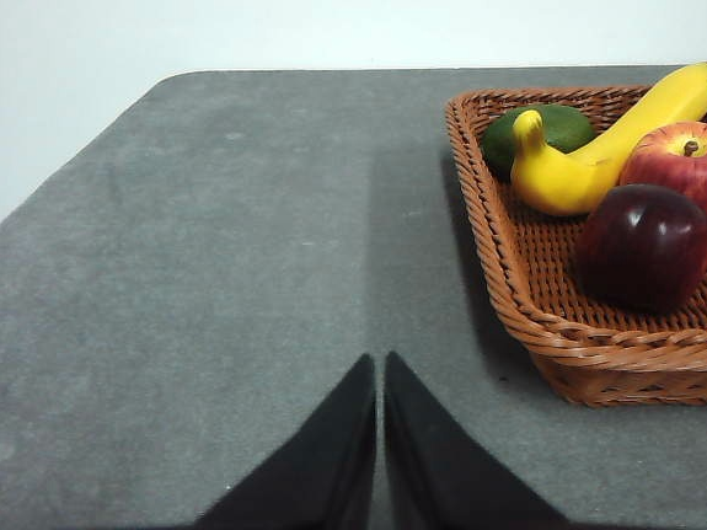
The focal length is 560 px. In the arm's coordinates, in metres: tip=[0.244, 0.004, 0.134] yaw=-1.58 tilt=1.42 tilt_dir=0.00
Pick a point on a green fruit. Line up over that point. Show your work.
Green fruit: pixel (557, 129)
Where the gripper would land: below the image
Offset right in the image ≈ 0.121 m
Offset up in the image ≈ 0.288 m
Image right, in the arm's axes = (cos(yaw), sin(yaw)) = (cos(-1.58), sin(-1.58)) = (-0.009, -1.000)
Image up, in the arm's axes = (-sin(yaw), cos(yaw)) = (1.000, -0.009)
Move = offset right × image right + offset up × image up = 0.121 × (-0.009, -1.000) + 0.288 × (1.000, -0.009) = (0.287, -0.124) m
New position = tip + move = (0.244, 0.004) + (0.287, -0.124) = (0.531, -0.120) m
Length of the move = √(0.287² + (-0.124)²) = 0.313 m
Lined up already (within 0.02 m)? 0.313 ≥ 0.02, so no
